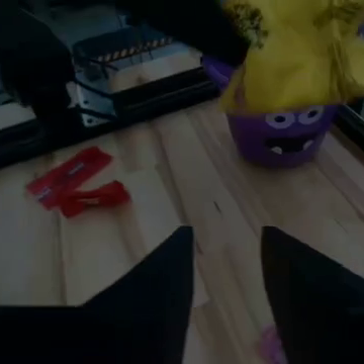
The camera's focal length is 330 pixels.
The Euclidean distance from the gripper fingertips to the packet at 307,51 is 0.084 m.
